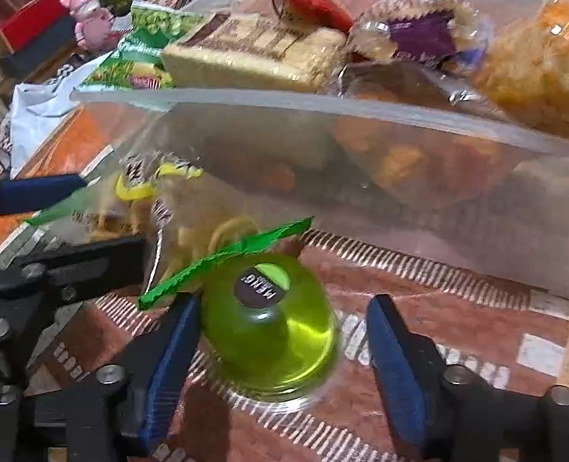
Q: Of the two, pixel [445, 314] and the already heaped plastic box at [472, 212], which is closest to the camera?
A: Looks like the already heaped plastic box at [472, 212].
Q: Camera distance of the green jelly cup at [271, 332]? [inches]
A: I'd say 4.1 inches.
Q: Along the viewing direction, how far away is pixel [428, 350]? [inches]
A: Approximately 3.4 inches.
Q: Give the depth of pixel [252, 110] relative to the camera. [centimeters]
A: Roughly 11.5 centimeters.
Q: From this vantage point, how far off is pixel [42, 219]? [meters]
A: Somewhere near 0.139 meters.
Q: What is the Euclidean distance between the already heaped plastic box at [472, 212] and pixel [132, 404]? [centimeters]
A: They're about 11.0 centimeters apart.
